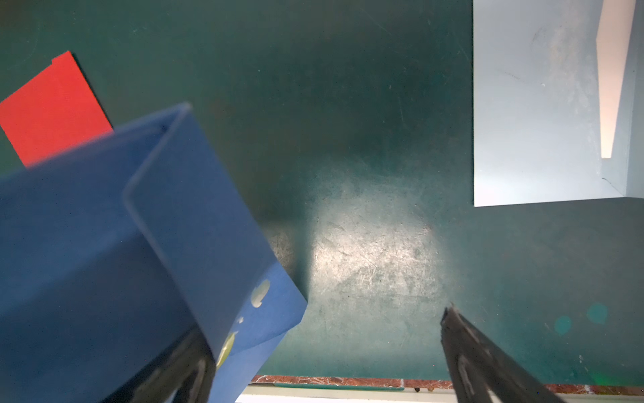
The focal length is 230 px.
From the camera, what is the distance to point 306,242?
0.215 meters

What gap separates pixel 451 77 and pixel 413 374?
257 millimetres

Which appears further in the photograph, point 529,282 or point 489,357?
point 529,282

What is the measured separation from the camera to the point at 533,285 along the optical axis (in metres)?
0.197

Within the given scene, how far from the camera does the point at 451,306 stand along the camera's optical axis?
209 millimetres

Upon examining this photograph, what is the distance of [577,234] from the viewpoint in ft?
0.610

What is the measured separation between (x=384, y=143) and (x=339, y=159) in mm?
39

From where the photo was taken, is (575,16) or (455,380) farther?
(575,16)

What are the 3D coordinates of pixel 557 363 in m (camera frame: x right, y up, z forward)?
(0.211, -0.142, 0.206)

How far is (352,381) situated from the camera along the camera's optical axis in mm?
234

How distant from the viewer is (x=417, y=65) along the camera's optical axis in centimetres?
17.9

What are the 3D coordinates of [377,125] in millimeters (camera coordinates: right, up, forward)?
(42, 57, 190)

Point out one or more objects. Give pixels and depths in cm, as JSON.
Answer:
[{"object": "pale blue paper envelope", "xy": [530, 104], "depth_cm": 17.3}]

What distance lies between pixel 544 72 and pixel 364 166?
0.482ft

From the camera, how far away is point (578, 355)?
202 millimetres

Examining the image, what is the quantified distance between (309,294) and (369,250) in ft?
0.241

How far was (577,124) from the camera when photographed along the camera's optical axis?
0.171m
